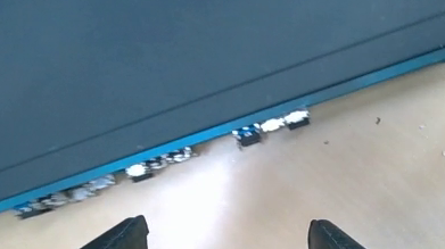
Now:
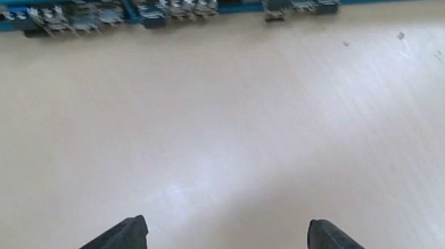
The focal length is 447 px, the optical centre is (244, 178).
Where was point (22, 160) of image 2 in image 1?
out of view
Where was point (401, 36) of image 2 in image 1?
[378, 121]
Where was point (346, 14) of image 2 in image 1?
[319, 112]
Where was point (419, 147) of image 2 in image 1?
[419, 224]
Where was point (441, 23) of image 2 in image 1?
[414, 97]
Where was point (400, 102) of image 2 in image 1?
[391, 186]
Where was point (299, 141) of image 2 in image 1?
[303, 245]
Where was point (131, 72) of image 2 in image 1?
hidden
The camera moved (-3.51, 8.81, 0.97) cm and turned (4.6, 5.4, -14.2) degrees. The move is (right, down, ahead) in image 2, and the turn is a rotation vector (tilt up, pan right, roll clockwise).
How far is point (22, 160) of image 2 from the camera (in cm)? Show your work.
Same point in image 1: out of view, so can't triangulate
Depth ≈ 25.9 cm
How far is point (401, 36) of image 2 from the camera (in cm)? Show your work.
Same point in image 1: (378, 121)
Lens distortion: small
Corrected for the turn = (378, 121) rotated by (-4.6, -5.4, 14.2) degrees = (338, 186)
Shift in y = 186 - 36 = 150 px
Pixels from centre = 186 - 178 = 8 px
Depth = (focal length · move down - pixels from centre · move ahead) / shift = (447 · 8.81 - 8 · 0.97) / 150 = (3938.07 - 7.76) / 150 = 3930.31 / 150 = 26.2 cm
